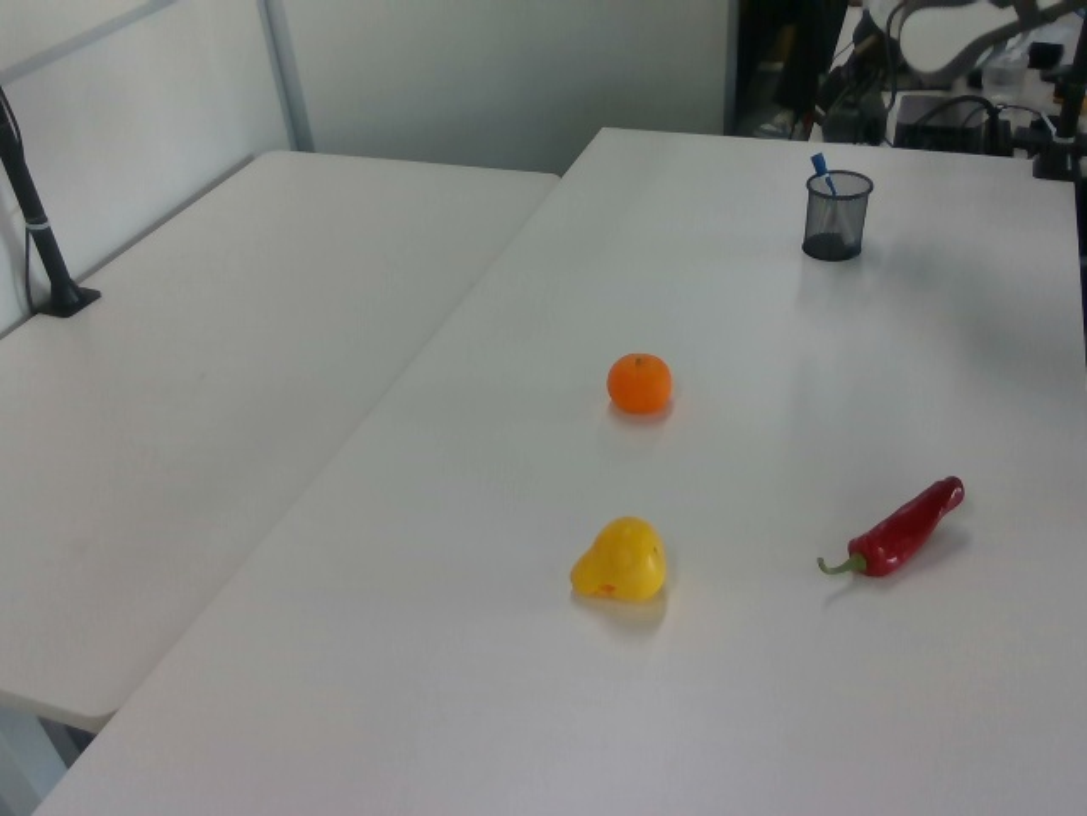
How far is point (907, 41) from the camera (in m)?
1.104
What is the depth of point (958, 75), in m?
1.094
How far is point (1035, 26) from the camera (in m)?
1.009
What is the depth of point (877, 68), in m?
1.285
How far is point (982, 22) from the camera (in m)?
1.040
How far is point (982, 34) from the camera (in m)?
1.047
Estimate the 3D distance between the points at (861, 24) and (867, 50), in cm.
3.2
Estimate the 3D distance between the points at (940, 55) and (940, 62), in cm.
0.7
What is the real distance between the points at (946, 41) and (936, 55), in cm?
1.7
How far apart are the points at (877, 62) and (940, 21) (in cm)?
20.7
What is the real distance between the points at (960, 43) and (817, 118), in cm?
31.1
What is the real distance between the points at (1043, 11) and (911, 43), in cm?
13.9
